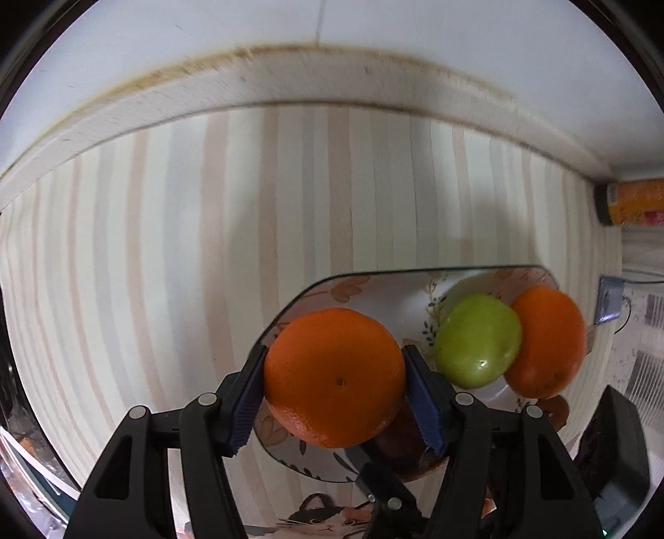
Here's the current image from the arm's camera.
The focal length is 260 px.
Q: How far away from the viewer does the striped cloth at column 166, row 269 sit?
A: Roughly 14.0 cm.
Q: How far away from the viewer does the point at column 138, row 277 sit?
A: Roughly 13.7 cm.
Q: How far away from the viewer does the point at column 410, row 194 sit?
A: Roughly 15.8 cm.
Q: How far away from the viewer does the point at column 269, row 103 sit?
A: Roughly 13.6 cm.
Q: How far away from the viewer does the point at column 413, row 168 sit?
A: Roughly 15.6 cm.
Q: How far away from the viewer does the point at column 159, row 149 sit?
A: Roughly 12.8 cm.
